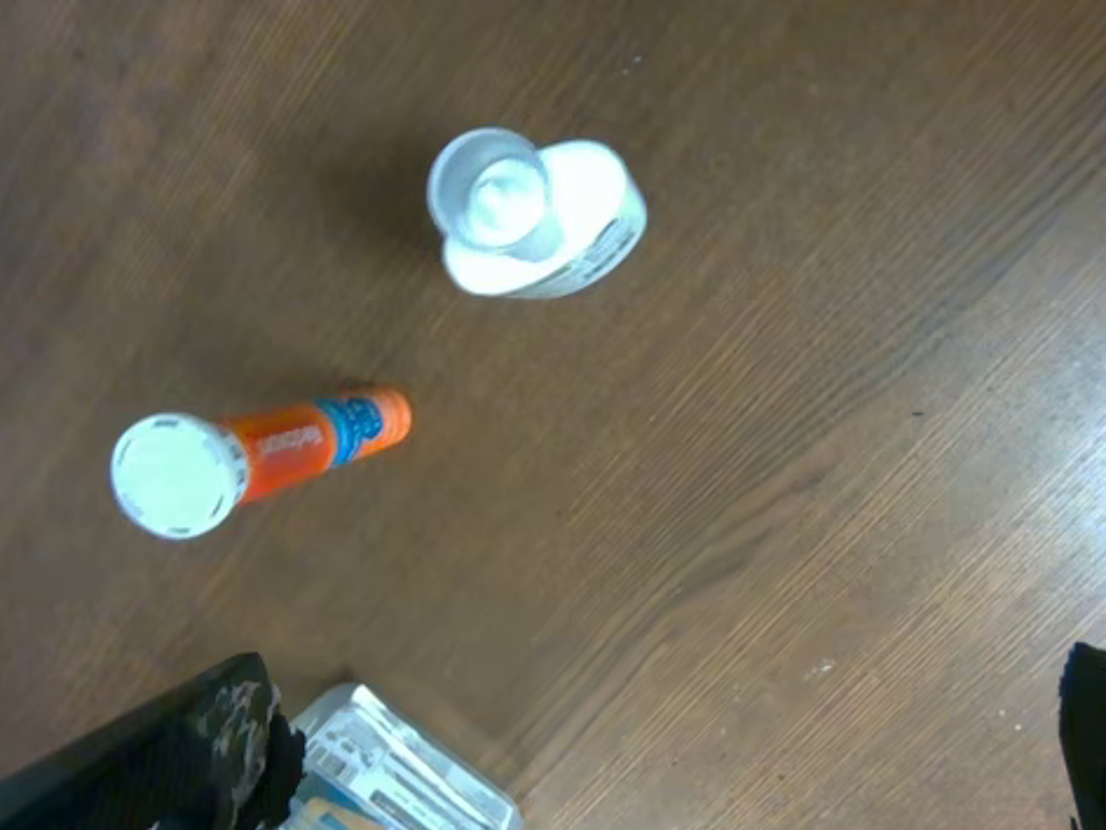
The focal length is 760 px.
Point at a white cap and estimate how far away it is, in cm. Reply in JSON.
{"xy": [181, 477], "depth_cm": 20.6}
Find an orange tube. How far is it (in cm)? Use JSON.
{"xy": [305, 437], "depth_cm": 25.1}
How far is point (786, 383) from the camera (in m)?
0.321
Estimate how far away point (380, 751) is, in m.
0.322
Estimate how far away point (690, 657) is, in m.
0.341
